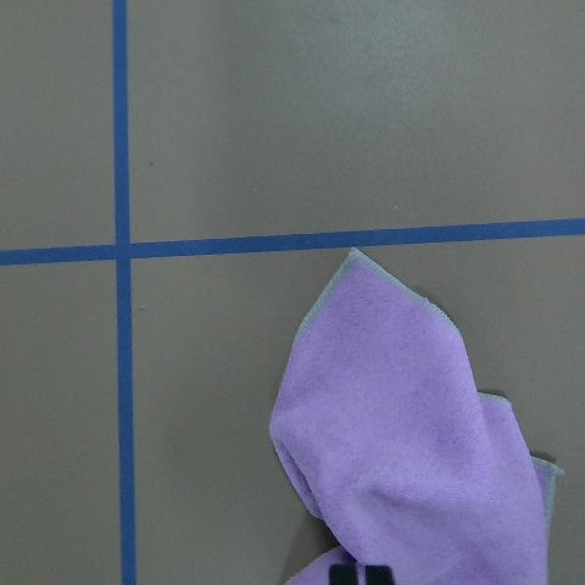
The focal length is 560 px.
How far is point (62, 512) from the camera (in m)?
0.368
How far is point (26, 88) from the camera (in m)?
0.378
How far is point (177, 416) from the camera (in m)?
0.363
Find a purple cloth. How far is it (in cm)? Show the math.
Location: (413, 463)
Endpoints: (272, 417), (514, 417)
Size in the image = 514 - 272 = 242 px
Physical size ~ 14.5 cm
Depth = focal length * physical size / size in the image = 560 * 14.5 / 242 = 33.6 cm
